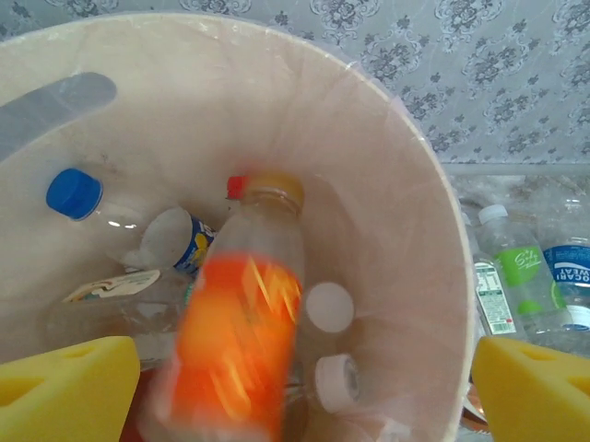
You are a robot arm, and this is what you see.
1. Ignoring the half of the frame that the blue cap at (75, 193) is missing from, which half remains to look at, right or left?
Left.
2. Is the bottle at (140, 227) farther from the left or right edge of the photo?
Right.
